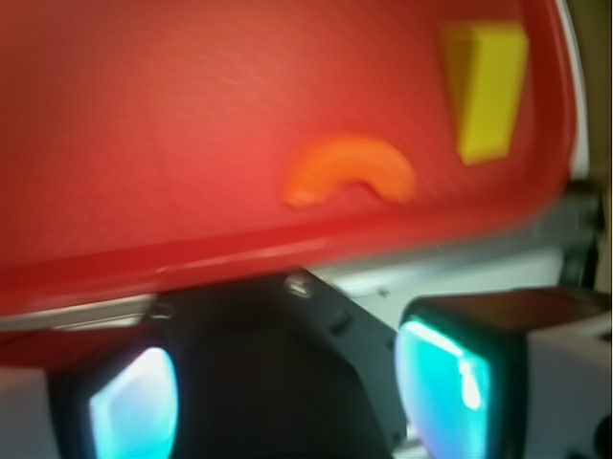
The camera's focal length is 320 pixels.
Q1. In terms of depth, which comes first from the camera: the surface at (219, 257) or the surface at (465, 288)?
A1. surface at (219, 257)

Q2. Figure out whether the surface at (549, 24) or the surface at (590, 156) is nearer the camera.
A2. surface at (549, 24)

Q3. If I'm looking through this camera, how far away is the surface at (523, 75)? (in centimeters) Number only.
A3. 16

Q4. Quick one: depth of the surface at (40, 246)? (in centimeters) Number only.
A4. 13

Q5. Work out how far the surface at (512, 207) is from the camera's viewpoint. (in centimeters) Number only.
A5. 16

